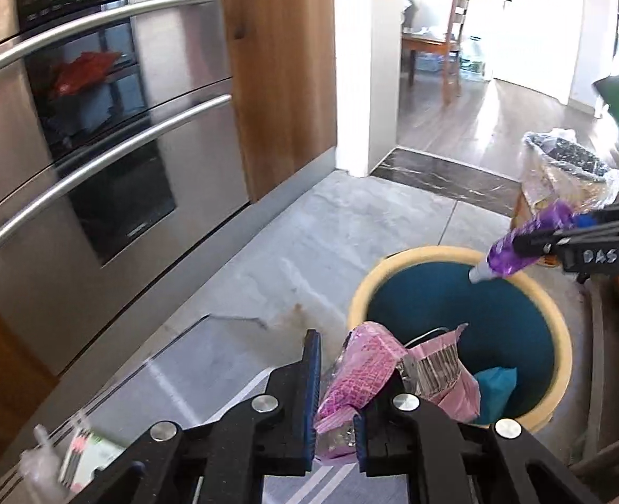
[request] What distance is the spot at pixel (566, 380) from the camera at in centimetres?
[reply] about 23.1 cm
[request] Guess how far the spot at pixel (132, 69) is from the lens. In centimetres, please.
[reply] about 40.3 cm
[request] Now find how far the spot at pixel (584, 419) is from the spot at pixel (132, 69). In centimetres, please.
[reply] about 99.6 cm
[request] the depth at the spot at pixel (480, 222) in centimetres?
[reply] about 85.0 cm
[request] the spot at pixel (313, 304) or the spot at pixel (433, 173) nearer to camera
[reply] the spot at pixel (313, 304)
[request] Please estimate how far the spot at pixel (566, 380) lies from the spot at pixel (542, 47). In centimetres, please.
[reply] about 350.9 cm
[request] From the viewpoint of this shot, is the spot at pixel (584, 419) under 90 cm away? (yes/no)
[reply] yes
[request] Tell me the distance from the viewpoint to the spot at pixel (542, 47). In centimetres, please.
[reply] about 213.6 cm
